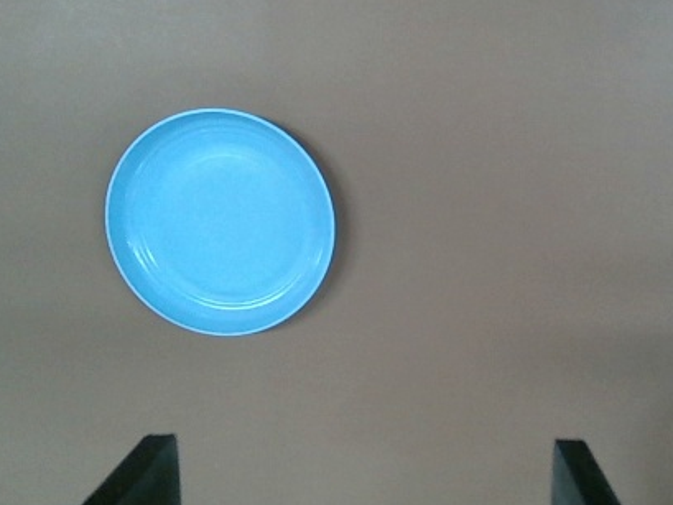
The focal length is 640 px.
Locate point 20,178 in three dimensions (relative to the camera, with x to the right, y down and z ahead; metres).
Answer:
(-0.279, -0.067, 0.598)

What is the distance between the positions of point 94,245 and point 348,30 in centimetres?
29.9

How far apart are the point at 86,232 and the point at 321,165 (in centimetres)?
22.3

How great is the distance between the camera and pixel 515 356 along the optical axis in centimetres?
57.6

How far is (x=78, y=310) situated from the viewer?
0.62m

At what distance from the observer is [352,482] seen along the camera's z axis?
62.8 cm

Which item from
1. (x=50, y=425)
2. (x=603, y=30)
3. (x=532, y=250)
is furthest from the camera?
(x=50, y=425)

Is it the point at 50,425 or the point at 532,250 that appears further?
the point at 50,425

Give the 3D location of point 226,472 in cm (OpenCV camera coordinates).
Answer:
(-10.5, 21.3, 64.3)

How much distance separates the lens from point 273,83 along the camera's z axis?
54.7 cm

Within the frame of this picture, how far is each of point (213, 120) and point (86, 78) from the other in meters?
0.12

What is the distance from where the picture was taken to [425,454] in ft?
2.01

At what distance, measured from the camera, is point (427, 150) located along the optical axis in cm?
54.3

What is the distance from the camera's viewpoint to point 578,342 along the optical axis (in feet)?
1.85

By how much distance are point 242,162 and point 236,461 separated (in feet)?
0.95

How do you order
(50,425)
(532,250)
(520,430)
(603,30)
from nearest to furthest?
(603,30)
(532,250)
(520,430)
(50,425)

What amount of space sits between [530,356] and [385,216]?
0.610 ft

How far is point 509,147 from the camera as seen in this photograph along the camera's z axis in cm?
53.2

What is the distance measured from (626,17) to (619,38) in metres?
0.02

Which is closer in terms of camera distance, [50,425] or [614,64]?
[614,64]

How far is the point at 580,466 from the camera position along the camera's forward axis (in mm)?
129

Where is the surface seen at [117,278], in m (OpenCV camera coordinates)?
(-0.197, 0.023, 0.609)

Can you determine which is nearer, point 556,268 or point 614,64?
point 614,64
